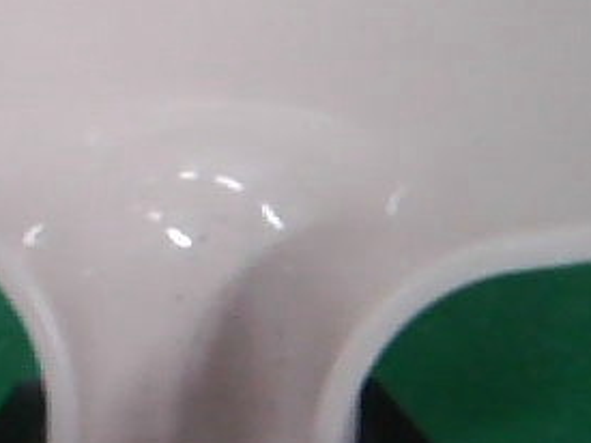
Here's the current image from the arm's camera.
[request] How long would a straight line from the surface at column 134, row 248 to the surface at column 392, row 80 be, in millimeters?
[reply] Around 35 mm.
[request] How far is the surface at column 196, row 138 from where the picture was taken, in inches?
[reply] It's 4.7 in away.
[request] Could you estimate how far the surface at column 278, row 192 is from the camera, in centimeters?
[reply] Roughly 11.4 cm from the viewpoint.
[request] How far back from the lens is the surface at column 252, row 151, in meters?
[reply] Depth: 0.117 m.
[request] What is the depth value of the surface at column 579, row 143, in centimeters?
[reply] 11.1 cm from the camera.
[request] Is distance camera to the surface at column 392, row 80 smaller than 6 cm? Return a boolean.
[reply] False
